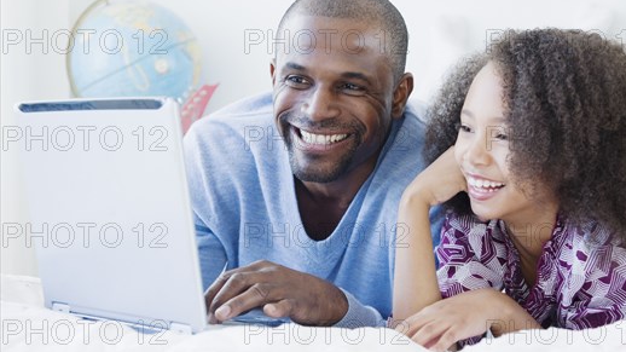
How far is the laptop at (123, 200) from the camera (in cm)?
95.8
